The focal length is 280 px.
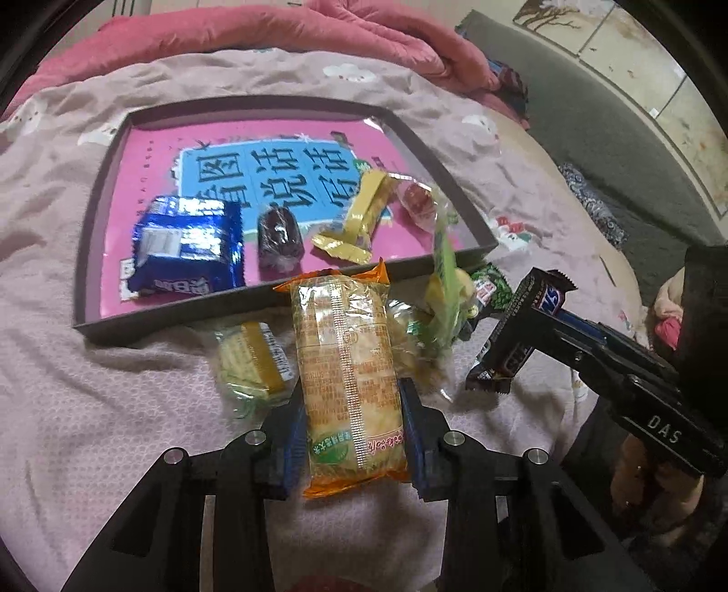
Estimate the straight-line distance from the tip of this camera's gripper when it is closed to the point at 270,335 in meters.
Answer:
0.048

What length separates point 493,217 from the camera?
31.5 cm

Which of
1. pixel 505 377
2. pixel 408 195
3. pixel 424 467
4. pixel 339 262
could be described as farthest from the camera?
pixel 408 195

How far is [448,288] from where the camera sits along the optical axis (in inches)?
5.08

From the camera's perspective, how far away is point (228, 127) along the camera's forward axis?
211 mm

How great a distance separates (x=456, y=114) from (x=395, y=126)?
0.861ft

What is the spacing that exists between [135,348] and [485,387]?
0.193 meters

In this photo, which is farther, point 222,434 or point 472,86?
point 472,86

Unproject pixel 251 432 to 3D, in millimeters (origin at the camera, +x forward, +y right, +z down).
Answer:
(78, -33, 38)

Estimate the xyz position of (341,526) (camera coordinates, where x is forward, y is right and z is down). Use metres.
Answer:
(0.111, -0.008, 0.108)

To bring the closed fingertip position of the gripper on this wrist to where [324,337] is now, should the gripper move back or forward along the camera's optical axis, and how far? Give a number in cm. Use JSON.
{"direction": "back", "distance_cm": 2.6}

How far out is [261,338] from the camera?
126 mm

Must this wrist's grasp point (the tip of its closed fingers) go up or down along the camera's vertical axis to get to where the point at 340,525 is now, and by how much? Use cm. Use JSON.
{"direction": "down", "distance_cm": 7.3}

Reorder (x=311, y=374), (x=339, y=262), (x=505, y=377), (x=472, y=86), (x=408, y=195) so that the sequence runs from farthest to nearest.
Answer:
(x=472, y=86) → (x=408, y=195) → (x=339, y=262) → (x=505, y=377) → (x=311, y=374)

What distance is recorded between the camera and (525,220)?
13.33 inches

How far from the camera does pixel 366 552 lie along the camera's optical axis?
0.107 m

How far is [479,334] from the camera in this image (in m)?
0.204

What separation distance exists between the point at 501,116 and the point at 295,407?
4.573 ft

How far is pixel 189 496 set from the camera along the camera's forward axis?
0.055 meters

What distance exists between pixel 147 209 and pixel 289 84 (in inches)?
10.83

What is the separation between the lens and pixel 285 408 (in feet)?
0.308

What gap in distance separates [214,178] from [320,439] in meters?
0.199

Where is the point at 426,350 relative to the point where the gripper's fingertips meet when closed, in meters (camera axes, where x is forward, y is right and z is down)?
(0.020, 0.037, -0.014)

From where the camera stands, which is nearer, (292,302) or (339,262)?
(292,302)

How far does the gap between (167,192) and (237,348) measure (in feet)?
0.469

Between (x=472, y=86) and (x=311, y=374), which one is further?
(x=472, y=86)

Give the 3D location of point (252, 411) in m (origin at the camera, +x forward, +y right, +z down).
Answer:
(0.116, -0.048, 0.045)
